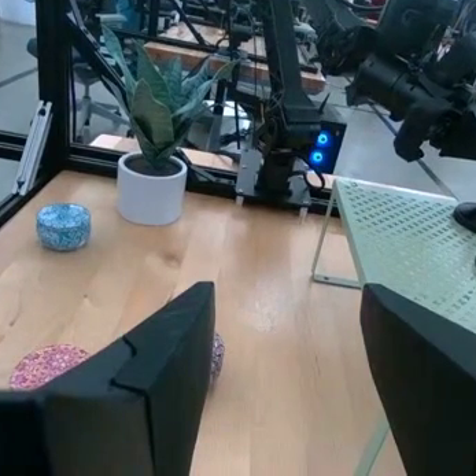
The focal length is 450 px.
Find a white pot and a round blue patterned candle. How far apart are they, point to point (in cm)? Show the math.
White pot: pixel (151, 194), depth ≈ 60.0 cm
Round blue patterned candle: pixel (63, 217), depth ≈ 53.1 cm
Gap across the image ≈ 9.5 cm
Depth gap = 60.0 - 53.1 = 6.9 cm
Distance = sqrt(gap across the image^2 + depth gap^2) = sqrt(9.5^2 + 6.9^2) = 11.7 cm
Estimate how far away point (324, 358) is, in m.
0.46
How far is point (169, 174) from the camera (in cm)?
63.4
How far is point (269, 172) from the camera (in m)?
0.73
